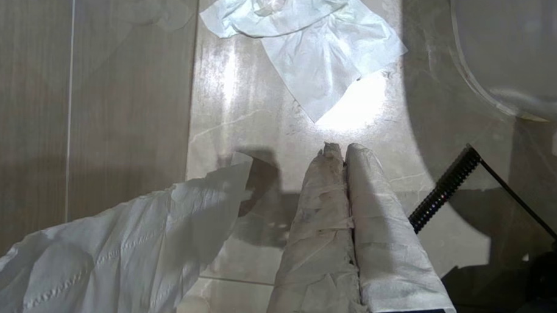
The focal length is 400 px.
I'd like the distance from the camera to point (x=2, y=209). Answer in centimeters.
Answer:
23.7
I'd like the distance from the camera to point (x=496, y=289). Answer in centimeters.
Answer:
55.3
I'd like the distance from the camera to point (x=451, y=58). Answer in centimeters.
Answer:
53.4
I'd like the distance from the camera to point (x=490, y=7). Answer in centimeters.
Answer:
44.1
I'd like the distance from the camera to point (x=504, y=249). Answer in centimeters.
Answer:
54.7
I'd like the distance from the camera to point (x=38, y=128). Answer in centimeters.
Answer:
26.1
